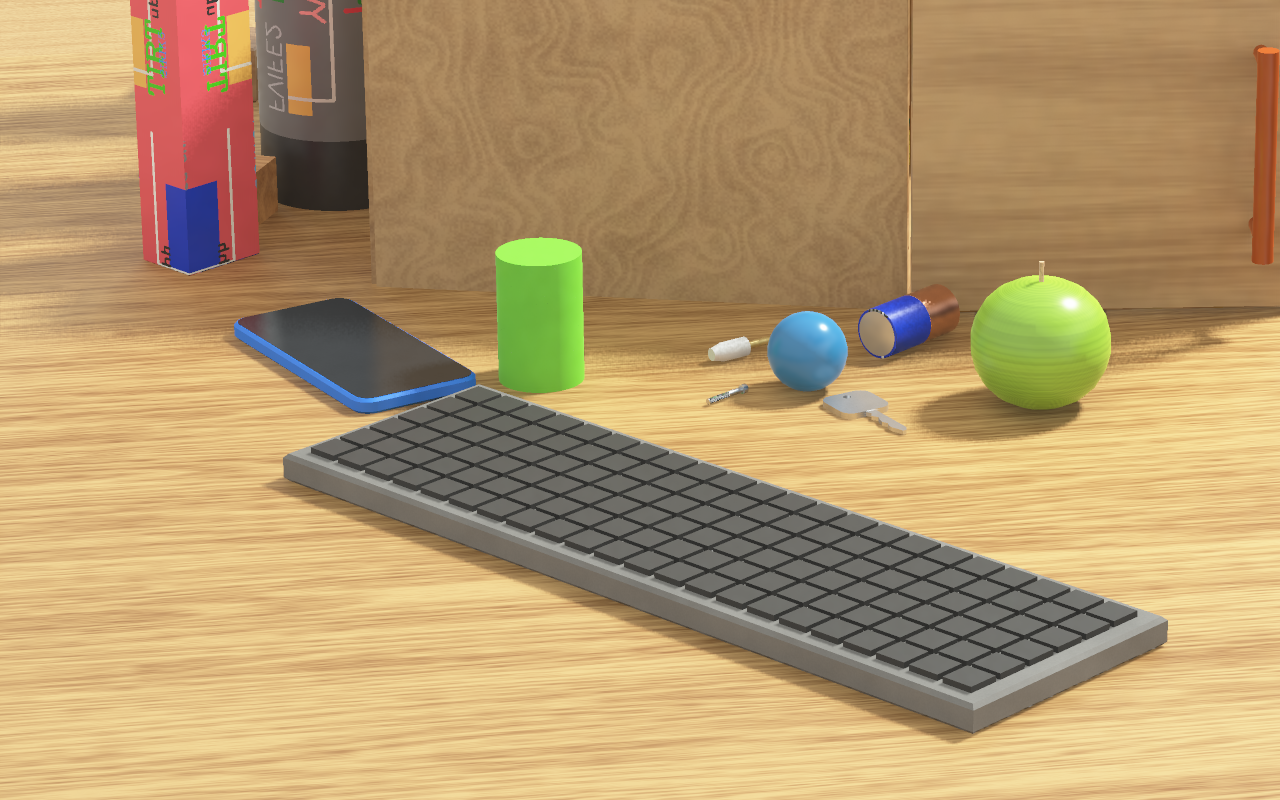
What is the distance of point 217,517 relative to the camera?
95.04 inches

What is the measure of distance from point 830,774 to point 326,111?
2.568 ft

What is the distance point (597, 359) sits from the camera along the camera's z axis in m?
2.605

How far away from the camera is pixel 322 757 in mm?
2161

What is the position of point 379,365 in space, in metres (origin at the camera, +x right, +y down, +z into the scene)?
(-0.131, -0.017, 2.578)

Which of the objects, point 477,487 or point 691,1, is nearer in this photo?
point 477,487

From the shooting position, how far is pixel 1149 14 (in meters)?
2.600

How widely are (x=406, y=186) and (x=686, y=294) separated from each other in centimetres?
15.7

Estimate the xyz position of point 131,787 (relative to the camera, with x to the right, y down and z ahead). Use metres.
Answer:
(-0.211, 0.161, 2.136)

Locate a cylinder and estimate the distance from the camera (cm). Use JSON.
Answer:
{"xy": [540, 315], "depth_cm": 254.7}

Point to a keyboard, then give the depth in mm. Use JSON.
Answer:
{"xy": [732, 556], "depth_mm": 2318}

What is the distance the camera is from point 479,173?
268.1cm

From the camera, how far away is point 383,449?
2446 millimetres

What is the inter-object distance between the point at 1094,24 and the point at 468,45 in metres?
0.323

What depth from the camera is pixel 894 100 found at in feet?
8.619

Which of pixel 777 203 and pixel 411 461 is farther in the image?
pixel 777 203

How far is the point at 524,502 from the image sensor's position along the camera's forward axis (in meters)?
2.380

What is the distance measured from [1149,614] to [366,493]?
0.389 metres
